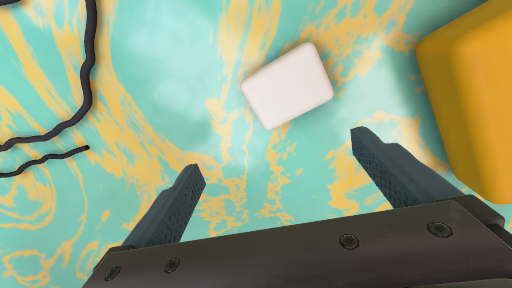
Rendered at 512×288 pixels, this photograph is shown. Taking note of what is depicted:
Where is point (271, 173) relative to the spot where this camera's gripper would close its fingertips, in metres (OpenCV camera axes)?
(0.018, 0.046, 0.248)

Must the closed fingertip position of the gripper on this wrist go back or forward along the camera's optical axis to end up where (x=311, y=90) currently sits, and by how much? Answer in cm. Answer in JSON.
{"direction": "forward", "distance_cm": 14.7}

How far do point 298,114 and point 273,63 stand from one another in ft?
0.27

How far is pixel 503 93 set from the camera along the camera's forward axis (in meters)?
0.23

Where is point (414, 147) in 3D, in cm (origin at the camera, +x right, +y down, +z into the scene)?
(27.1, 0.6, 35.8)

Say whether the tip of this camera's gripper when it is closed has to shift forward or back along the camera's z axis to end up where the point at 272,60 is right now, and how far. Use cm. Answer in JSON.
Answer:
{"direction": "forward", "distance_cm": 16.1}

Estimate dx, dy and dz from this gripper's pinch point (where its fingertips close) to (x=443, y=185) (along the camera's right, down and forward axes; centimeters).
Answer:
(5.7, 0.4, -7.6)

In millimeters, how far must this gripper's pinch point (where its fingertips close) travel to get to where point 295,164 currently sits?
245

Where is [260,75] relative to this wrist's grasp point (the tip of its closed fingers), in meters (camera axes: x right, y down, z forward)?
(-0.005, -0.108, 0.144)

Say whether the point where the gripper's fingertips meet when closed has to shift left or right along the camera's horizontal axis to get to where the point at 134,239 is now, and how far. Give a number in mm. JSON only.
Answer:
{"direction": "left", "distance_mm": 68}

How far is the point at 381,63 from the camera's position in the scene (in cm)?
30.5

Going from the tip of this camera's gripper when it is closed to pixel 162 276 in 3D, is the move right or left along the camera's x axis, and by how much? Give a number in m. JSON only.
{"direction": "left", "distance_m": 0.038}

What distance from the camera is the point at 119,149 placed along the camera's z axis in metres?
0.40

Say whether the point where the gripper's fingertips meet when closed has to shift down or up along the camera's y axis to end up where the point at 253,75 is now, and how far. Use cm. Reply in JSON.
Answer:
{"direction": "up", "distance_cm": 10.9}

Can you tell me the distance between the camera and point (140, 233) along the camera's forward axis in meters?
0.10

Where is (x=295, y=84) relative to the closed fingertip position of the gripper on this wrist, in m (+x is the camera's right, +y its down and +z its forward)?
(0.044, -0.095, 0.145)

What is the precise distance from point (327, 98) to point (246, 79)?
0.396ft

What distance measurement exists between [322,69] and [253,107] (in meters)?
0.11

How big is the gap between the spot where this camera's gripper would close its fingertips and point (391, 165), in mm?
76

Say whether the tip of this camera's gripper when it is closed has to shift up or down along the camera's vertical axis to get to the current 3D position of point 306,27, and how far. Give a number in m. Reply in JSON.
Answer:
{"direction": "up", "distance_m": 0.173}
